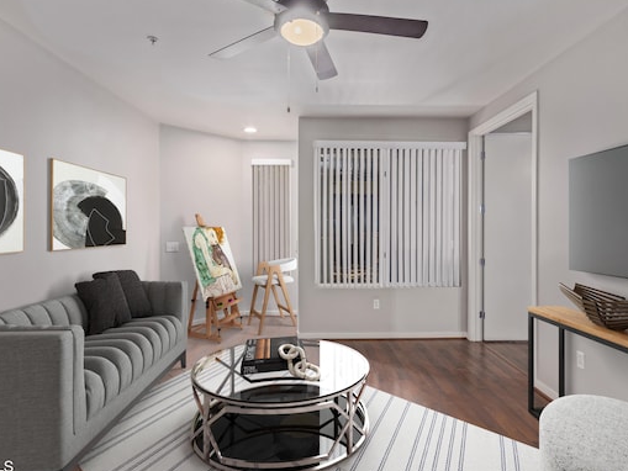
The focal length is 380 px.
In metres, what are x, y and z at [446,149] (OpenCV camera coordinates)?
(1.56, -1.01, 4.40)

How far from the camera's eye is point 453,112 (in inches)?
167

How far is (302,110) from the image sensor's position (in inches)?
164

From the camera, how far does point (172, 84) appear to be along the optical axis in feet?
11.4

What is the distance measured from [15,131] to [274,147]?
11.4 ft

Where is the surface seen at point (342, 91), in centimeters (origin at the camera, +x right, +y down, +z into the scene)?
(28, -139, 361)

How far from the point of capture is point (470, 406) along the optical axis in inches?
111

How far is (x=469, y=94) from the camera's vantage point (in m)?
3.67

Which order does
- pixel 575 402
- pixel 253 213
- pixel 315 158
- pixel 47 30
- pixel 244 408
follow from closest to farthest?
pixel 575 402, pixel 244 408, pixel 47 30, pixel 315 158, pixel 253 213

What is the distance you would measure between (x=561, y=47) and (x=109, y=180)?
4.01 meters

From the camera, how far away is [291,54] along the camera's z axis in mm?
2807

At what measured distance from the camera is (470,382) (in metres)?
3.24

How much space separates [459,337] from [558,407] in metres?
3.02

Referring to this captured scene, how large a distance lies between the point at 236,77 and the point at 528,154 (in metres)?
3.33

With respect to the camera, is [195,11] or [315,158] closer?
[195,11]

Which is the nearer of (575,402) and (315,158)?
(575,402)

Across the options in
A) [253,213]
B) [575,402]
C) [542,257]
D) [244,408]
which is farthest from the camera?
[253,213]

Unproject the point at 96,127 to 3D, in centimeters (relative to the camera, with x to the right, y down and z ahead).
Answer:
(-200, -100, 349)

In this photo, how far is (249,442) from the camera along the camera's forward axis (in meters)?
2.24

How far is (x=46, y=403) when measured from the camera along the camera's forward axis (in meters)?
1.79

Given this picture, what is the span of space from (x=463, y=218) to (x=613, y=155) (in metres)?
2.20

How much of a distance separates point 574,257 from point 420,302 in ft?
6.75

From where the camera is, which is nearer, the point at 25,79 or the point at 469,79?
the point at 25,79
